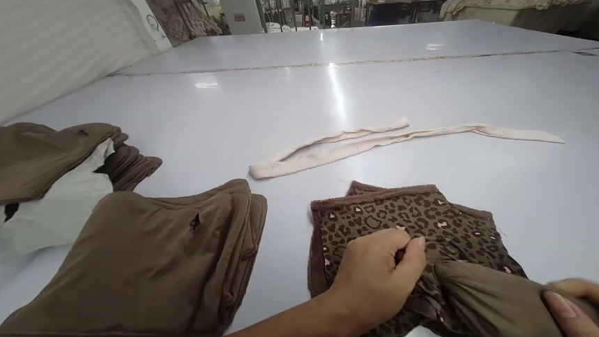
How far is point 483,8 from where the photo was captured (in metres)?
2.613

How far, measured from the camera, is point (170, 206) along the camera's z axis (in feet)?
1.233

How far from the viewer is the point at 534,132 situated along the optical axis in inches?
17.66

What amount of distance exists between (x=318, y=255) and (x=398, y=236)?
0.415 feet

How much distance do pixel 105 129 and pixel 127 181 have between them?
13.8 centimetres

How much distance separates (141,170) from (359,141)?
18.20 inches

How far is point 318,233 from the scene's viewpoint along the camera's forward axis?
1.115 ft

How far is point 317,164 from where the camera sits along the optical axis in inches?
17.79

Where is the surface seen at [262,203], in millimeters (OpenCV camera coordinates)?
(-58, 72, 377)

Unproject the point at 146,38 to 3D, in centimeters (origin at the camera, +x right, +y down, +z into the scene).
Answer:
(-97.9, -110.0, 129.0)

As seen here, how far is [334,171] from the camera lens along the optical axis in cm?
183.4

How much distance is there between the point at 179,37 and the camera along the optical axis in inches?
129.59

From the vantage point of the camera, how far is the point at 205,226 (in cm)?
31.2

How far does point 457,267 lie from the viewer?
7.93 inches

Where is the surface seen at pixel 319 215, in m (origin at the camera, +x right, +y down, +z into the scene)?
(0.031, 0.090, 0.346)
